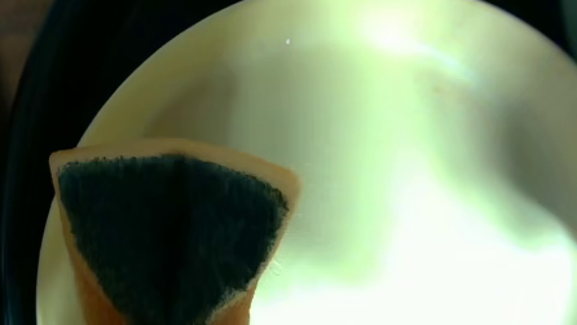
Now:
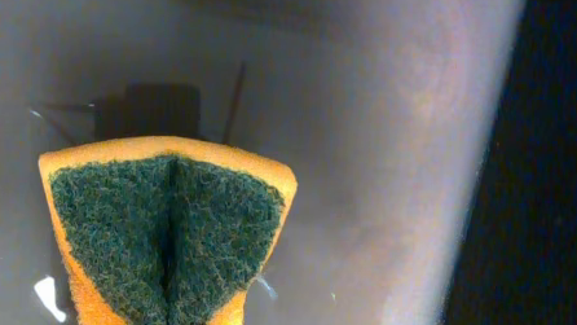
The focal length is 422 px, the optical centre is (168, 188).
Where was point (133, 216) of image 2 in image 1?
moved
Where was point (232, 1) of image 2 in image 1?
out of view
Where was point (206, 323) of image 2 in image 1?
on the gripper
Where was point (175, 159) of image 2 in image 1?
moved
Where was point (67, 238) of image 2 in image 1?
moved
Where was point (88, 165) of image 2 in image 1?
moved
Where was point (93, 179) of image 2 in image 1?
moved
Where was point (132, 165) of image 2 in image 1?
moved
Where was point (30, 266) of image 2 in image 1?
out of view
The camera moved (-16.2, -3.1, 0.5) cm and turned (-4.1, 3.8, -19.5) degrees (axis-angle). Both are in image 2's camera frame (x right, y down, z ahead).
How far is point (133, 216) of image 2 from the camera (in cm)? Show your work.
Match in image 1: it moved, so can't triangulate
Depth by eye ≈ 9.0 cm
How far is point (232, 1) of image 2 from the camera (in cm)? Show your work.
Match in image 1: out of view, so can't triangulate
Depth by eye ≈ 11.6 cm
